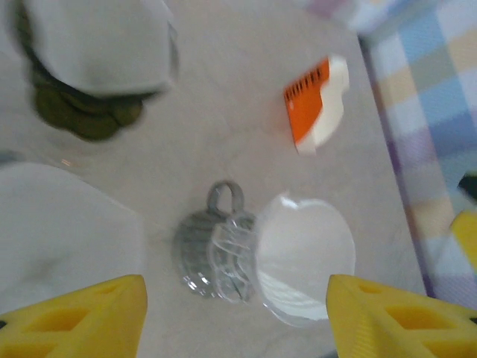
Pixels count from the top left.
For a person facing the camera, which one is on their left, the filter or the dripper? The filter.
To approach the filter from its side facing toward the gripper, should you come in from the left or right, in the camera's view? Left.
